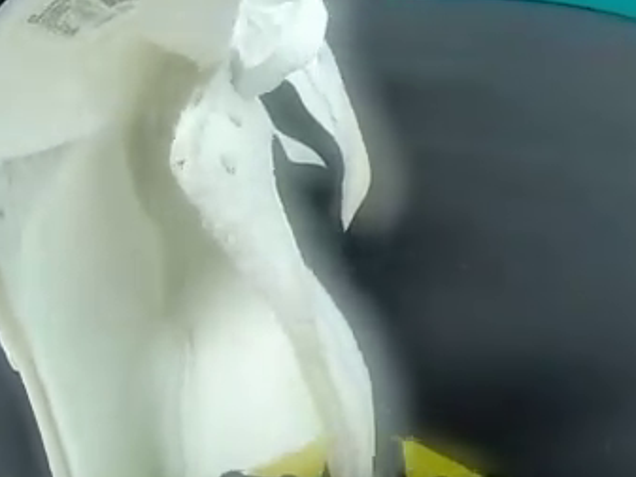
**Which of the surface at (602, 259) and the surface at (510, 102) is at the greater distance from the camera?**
The surface at (510, 102).

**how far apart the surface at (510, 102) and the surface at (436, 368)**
14.0cm.

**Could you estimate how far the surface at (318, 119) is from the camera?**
17.9cm.

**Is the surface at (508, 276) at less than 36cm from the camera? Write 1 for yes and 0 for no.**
1

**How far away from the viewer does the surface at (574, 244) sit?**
15.3cm.

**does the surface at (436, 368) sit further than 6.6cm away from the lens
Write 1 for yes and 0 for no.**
1

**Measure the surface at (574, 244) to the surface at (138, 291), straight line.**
19.4cm.

